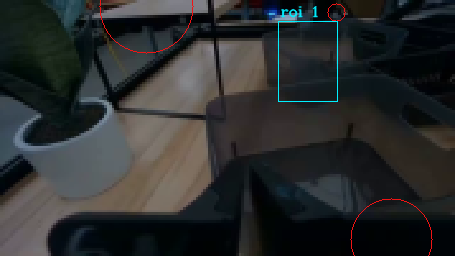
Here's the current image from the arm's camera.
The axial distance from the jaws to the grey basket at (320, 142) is 172 millimeters.
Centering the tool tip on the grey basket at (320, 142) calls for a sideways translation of 106 millimeters right.
